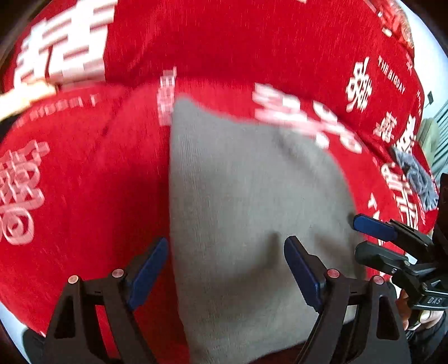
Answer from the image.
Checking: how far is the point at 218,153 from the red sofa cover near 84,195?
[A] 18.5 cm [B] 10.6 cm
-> A
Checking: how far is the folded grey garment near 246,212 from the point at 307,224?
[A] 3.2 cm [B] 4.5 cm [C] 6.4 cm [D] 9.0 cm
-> C
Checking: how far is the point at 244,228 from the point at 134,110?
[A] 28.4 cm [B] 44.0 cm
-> A
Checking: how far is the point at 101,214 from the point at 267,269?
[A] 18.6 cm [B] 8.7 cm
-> A
